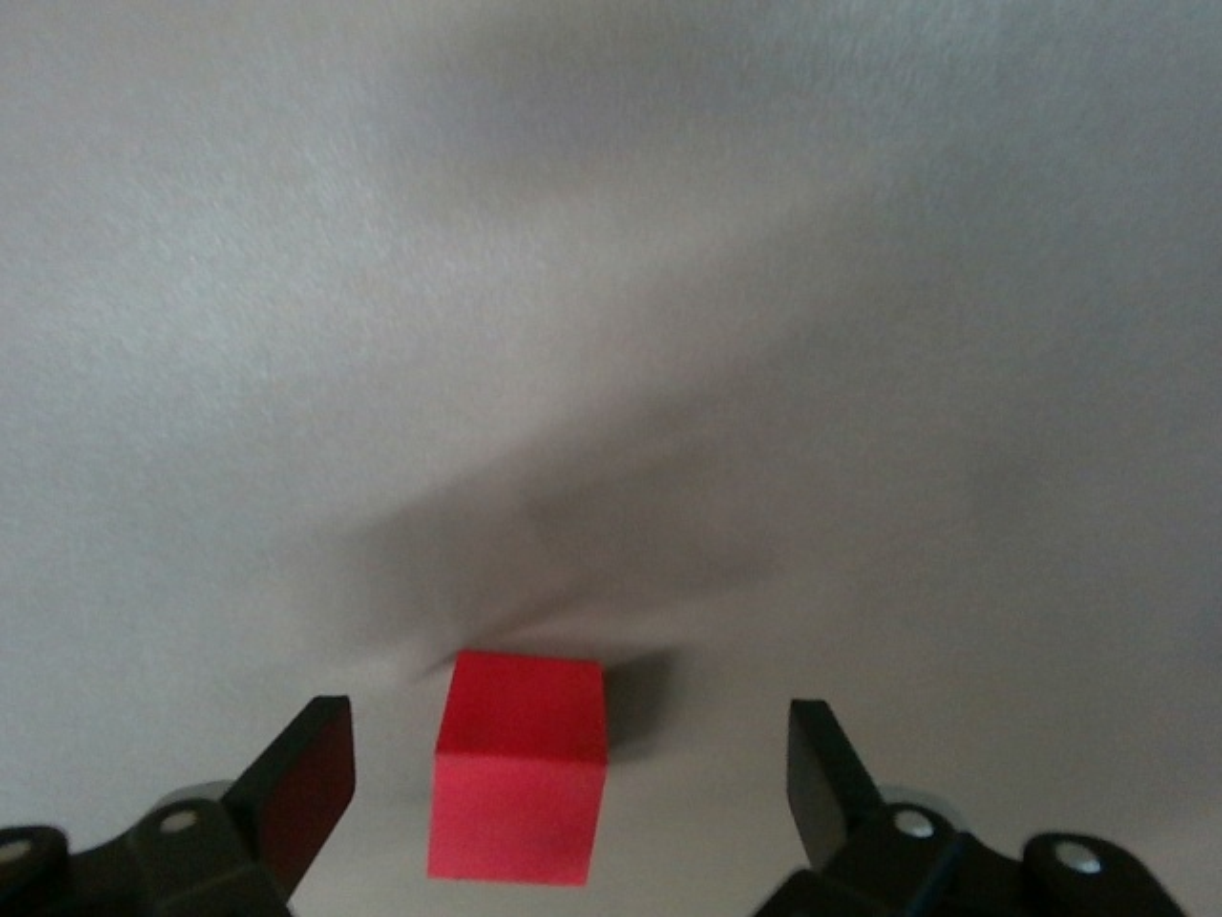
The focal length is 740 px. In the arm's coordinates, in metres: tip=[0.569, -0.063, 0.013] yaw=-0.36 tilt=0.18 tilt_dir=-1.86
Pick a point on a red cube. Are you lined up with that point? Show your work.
Red cube: pixel (520, 774)
Going straight down, the gripper lands at: (570, 746)
Offset right in the picture ~ -0.008 m
Offset up in the picture ~ 0.004 m
Picture right, in the arm's axes = (cos(yaw), sin(yaw)) = (cos(-0.36), sin(-0.36)) = (0.936, -0.352)
Picture up, in the arm's axes = (-sin(yaw), cos(yaw)) = (0.352, 0.936)
Move = offset right * picture right + offset up * picture up = -0.008 * (0.936, -0.352) + 0.004 * (0.352, 0.936) = (-0.006, 0.007) m
Target = tip + move = (0.569, -0.063) + (-0.006, 0.007) = (0.563, -0.056) m
Length of the move = sqrt((-0.006)**2 + 0.007**2) = 0.009 m
Lined up (within 0.02 m)? 0.009 < 0.02, so yes
